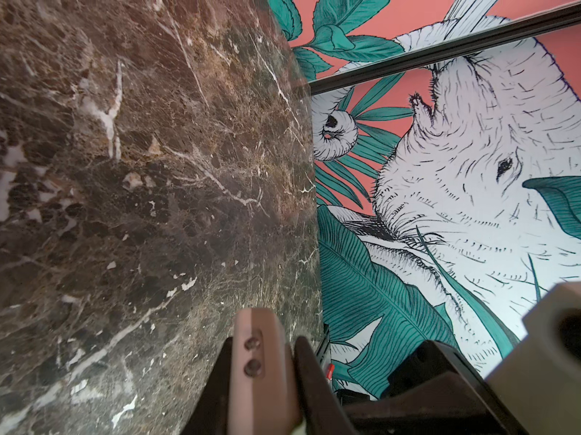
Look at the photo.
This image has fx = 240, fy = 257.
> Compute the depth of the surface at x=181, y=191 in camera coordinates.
About 8.7 in.
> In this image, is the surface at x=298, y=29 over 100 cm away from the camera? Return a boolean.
False
